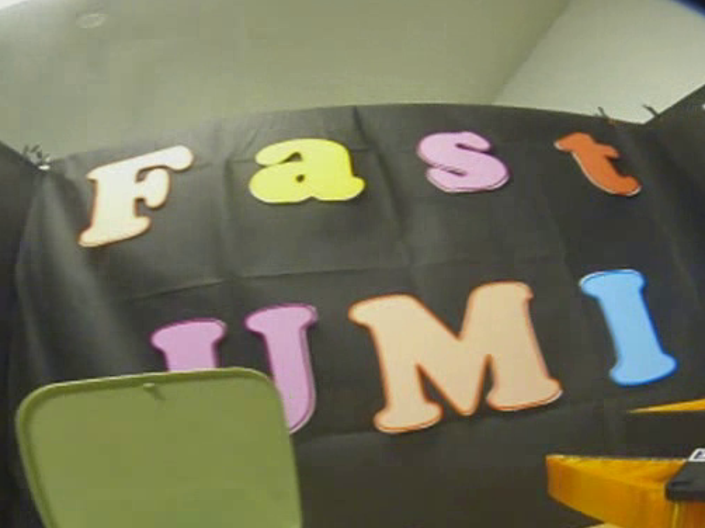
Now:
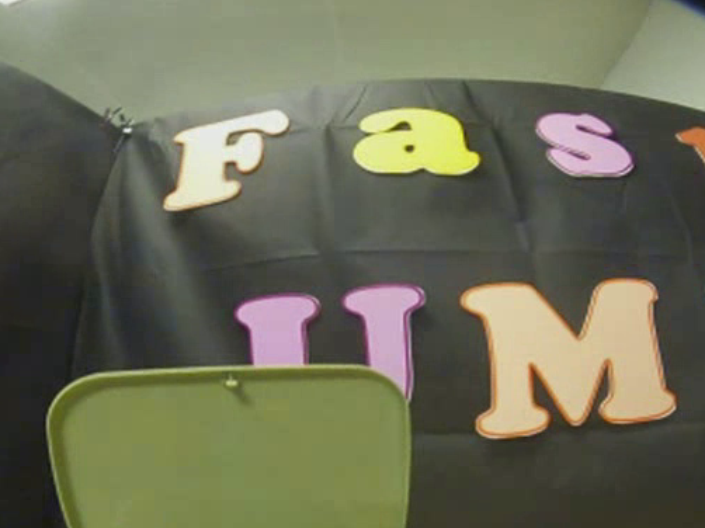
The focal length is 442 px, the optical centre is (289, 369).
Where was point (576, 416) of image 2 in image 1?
[466, 407]
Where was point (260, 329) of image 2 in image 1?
[174, 352]
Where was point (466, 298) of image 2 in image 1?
[354, 311]
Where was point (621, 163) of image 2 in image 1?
[496, 176]
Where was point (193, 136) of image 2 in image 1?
[105, 174]
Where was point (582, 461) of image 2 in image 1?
[477, 446]
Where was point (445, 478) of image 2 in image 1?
[354, 470]
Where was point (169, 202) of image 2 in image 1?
[85, 239]
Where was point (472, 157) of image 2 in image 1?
[357, 183]
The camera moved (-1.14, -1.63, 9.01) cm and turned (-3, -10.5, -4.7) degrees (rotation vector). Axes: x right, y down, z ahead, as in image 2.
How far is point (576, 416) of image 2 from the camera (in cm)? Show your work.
In image 1: (466, 407)
Lens distortion: too large to triangulate
Estimated depth ≈ 58.9 cm
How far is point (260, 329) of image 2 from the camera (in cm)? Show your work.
In image 1: (174, 352)
Lens distortion: small
With the camera's turn undone = (174, 352) rotated by (3, 10.5, 4.7) degrees = (260, 324)
Shift in y = 324 − 329 = -5 px, too small to triangulate
Estimated depth ≈ 74.1 cm
